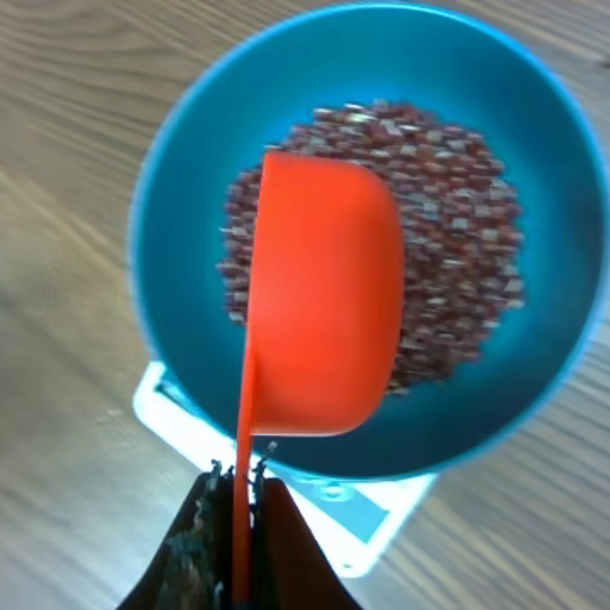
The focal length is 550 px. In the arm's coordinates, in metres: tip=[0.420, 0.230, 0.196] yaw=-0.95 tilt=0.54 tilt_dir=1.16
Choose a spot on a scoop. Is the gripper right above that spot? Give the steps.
Scoop: at (324, 293)
Spot straight below the gripper: (369, 381)
Gap right in the picture ~ 0.012 m (measured in the arm's xy plane; from this camera angle, the point appears left of the landing spot)
Gap up in the picture ~ 0.037 m
Picture right, in the arm's axes = (cos(yaw), sin(yaw)) = (cos(-0.95), sin(-0.95)) = (0.582, -0.813)
Picture up, in the arm's axes = (-sin(yaw), cos(yaw)) = (0.813, 0.582)
Move = gap right * picture right + gap up * picture up = 0.012 * (0.582, -0.813) + 0.037 * (0.813, 0.582) = (0.037, 0.012) m
New position = tip + move = (0.420, 0.230) + (0.037, 0.012) = (0.457, 0.242) m
Distance to move = sqrt(0.037**2 + 0.012**2) = 0.039 m
Lined up (within 0.02 m)? 0.039 >= 0.02, so no
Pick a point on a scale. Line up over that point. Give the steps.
Scale: at (354, 514)
Spot straight below the gripper: (369, 381)
Gap right in the picture ~ -0.005 m
Gap up in the picture ~ -0.063 m
Picture right, in the arm's axes = (cos(yaw), sin(yaw)) = (cos(-0.95), sin(-0.95)) = (0.582, -0.813)
Picture up, in the arm's axes = (-sin(yaw), cos(yaw)) = (0.813, 0.582)
Move = gap right * picture right + gap up * picture up = -0.005 * (0.582, -0.813) + (-0.063) * (0.813, 0.582) = (-0.054, -0.033) m
New position = tip + move = (0.420, 0.230) + (-0.054, -0.033) = (0.366, 0.197) m
Distance to move = sqrt((-0.054)**2 + (-0.033)**2) = 0.063 m
Lined up already (within 0.02 m)? 0.063 >= 0.02, so no
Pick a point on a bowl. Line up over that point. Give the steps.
Bowl: at (358, 51)
Spot straight below the gripper: (369, 381)
Gap right in the picture ~ 0.004 m
Gap up in the picture ~ 0.135 m
Picture right, in the arm's axes = (cos(yaw), sin(yaw)) = (cos(-0.95), sin(-0.95)) = (0.582, -0.813)
Picture up, in the arm's axes = (-sin(yaw), cos(yaw)) = (0.813, 0.582)
Move = gap right * picture right + gap up * picture up = 0.004 * (0.582, -0.813) + 0.135 * (0.813, 0.582) = (0.112, 0.075) m
New position = tip + move = (0.420, 0.230) + (0.112, 0.075) = (0.532, 0.305) m
Distance to move = sqrt(0.112**2 + 0.075**2) = 0.135 m
Lined up already (within 0.02 m)? 0.135 >= 0.02, so no
